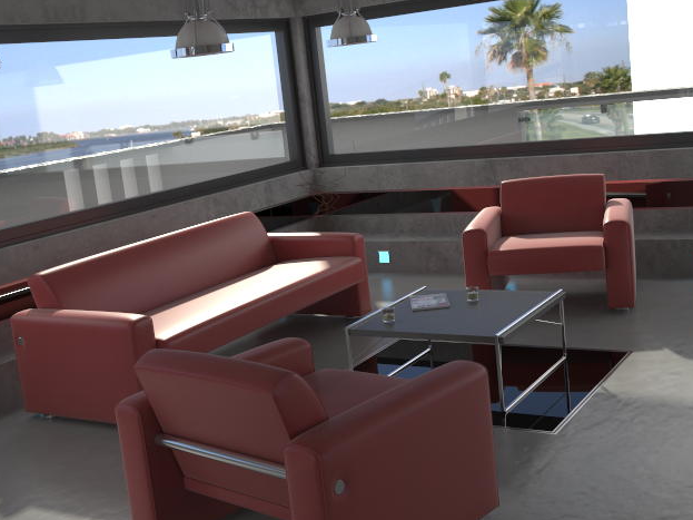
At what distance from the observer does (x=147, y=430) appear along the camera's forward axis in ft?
13.0

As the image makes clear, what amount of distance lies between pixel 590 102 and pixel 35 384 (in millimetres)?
5188

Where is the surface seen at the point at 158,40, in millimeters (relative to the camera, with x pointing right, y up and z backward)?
(-1566, 1825, -8161)

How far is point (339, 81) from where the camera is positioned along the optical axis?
9.74 metres

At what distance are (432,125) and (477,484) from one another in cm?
579

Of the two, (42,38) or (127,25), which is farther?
(127,25)

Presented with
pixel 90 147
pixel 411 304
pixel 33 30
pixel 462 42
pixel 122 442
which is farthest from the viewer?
pixel 462 42

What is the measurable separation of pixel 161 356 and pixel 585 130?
5.72 metres

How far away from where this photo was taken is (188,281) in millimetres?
6929

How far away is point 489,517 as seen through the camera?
13.5ft

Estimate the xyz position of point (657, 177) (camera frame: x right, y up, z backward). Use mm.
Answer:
(2553, 676, -8178)

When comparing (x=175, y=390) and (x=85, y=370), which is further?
(x=85, y=370)

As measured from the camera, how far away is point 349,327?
5.72 metres

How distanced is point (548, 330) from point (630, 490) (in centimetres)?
260

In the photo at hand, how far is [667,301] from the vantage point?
7193 millimetres

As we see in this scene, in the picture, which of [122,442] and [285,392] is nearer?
[285,392]

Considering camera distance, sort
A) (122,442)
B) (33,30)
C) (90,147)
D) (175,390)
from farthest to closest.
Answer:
(90,147) → (33,30) → (122,442) → (175,390)

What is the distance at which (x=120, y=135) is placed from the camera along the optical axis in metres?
7.80

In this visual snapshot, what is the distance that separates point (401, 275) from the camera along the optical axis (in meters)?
9.06

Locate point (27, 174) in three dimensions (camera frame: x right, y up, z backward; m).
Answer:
(-2.29, 0.61, -7.00)

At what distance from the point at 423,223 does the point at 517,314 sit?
3.82 meters

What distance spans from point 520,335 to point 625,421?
175cm

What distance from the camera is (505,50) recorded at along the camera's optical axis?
28.9ft
